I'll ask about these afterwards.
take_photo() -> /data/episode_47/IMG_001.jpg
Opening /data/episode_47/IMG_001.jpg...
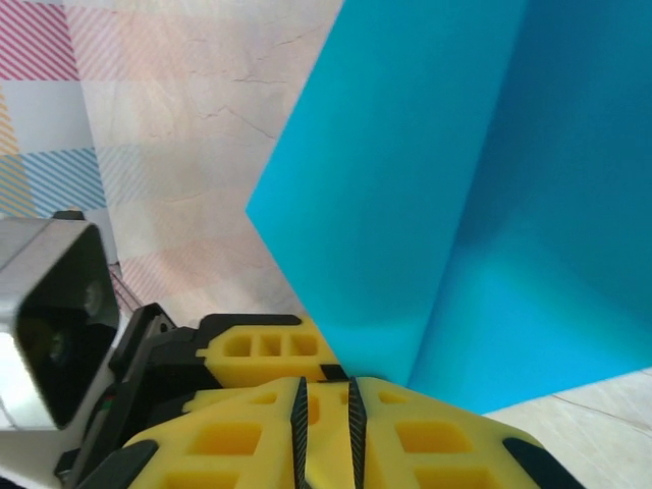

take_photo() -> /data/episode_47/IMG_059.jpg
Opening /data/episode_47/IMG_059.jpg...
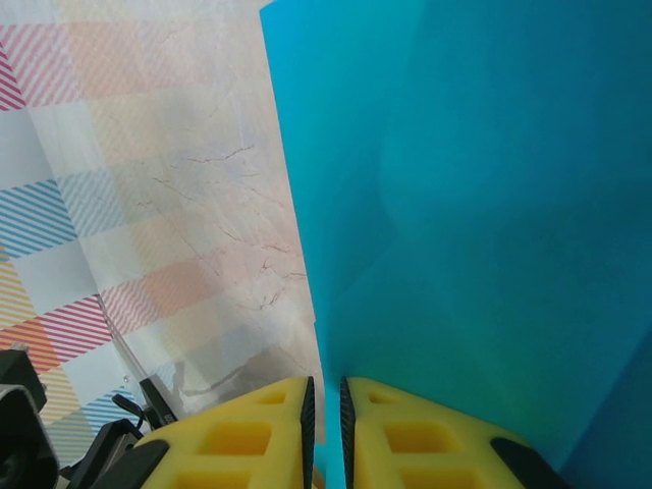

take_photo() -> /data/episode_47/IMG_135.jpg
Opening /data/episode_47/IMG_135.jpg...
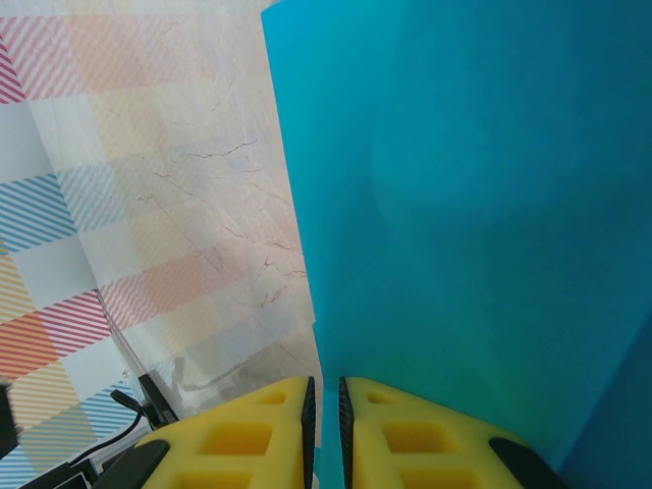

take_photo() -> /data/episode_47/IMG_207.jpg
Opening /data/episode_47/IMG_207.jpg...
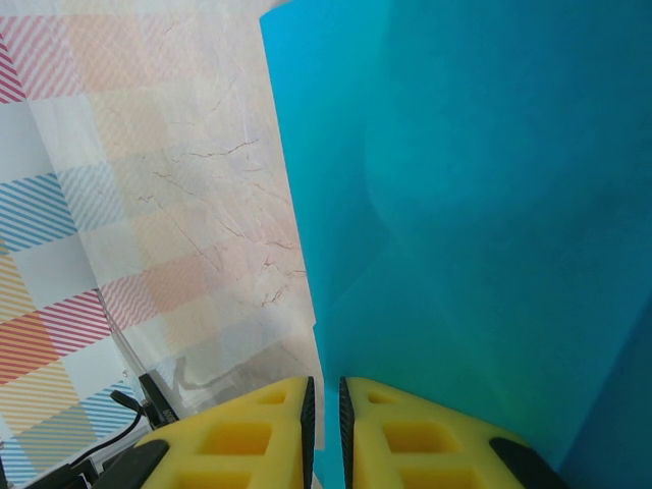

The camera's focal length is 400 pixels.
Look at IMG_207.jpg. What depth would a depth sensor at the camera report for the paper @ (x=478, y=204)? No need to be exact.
The depth is 5cm.
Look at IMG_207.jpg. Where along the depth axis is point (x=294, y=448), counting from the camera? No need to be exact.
6cm, roughly.
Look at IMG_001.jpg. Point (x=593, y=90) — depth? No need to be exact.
The depth is 9cm.
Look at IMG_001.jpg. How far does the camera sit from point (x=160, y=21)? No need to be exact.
Roughly 26cm.
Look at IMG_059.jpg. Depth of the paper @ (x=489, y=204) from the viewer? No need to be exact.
Roughly 5cm.
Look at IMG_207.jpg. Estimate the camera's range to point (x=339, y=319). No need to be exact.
Around 9cm.
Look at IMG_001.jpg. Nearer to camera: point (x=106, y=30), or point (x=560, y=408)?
Point (x=560, y=408) is in front.
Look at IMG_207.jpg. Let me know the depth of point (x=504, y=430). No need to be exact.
Approximately 6cm.
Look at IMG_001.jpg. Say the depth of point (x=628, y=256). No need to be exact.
I'd estimate 9cm.
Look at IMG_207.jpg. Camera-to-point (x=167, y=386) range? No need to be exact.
Around 35cm.
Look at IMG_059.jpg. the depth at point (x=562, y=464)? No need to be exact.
6cm, roughly.
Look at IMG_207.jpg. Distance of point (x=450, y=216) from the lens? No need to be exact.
It's about 6cm away.
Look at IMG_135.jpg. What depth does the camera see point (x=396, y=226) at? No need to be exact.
Depth: 6cm.
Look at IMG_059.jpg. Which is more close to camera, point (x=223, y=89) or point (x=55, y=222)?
Pretty sure it's point (x=223, y=89).
